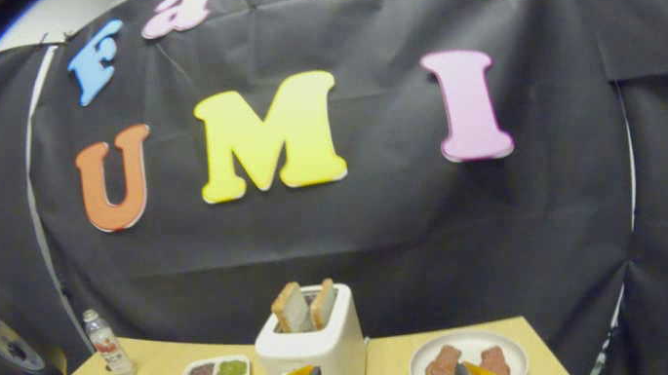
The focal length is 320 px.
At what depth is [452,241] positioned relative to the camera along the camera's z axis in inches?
25.50

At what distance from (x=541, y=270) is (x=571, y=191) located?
0.24 metres

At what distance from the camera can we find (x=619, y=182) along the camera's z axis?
0.57 metres

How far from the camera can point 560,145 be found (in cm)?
60.6

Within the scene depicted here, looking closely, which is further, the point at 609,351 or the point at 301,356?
the point at 609,351

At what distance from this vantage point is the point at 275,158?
2.363 feet

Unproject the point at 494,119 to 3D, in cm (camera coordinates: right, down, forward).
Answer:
(35.1, -19.3, 63.3)

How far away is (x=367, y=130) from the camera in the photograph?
688 mm

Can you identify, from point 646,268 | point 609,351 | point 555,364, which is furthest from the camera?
point 609,351

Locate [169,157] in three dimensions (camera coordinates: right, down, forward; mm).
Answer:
(-439, -112, 753)

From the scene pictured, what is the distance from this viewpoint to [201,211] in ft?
2.42

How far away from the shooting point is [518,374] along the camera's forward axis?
0.33 m

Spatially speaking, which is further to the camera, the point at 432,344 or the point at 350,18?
the point at 350,18

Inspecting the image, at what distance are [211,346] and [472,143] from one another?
81.1cm

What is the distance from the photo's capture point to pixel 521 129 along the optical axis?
0.62m

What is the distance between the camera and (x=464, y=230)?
2.113ft

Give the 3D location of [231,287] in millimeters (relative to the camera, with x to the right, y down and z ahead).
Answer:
(-264, 269, 718)

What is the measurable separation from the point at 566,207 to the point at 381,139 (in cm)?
47.8

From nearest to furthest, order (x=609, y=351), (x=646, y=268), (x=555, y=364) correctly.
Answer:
(x=555, y=364), (x=646, y=268), (x=609, y=351)

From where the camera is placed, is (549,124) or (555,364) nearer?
(555,364)

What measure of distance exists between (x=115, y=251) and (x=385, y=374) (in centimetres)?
83.4

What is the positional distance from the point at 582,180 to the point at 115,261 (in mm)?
1308

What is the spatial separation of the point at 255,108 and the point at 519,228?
27.61 inches
